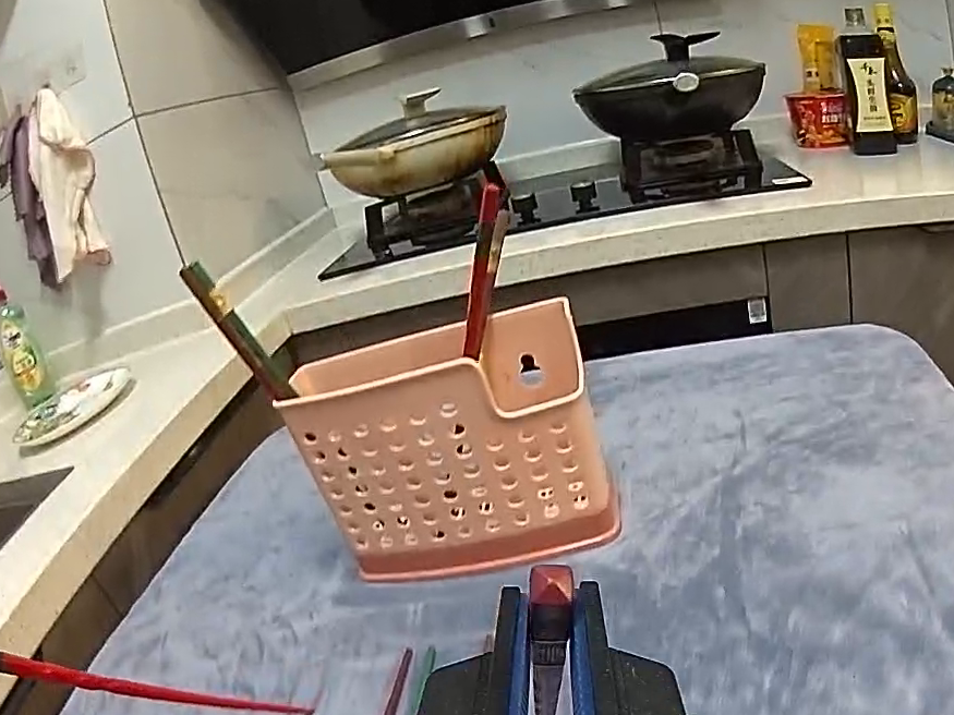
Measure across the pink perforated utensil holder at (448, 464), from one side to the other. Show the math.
Physical size ≈ 15.8 cm
Edges: (417, 334), (476, 571)
Size in the image = √((476 − 417)² + (571 − 334)²) = 244 px
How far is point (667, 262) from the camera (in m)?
0.853
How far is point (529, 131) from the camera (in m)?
1.302
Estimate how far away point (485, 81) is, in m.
1.245
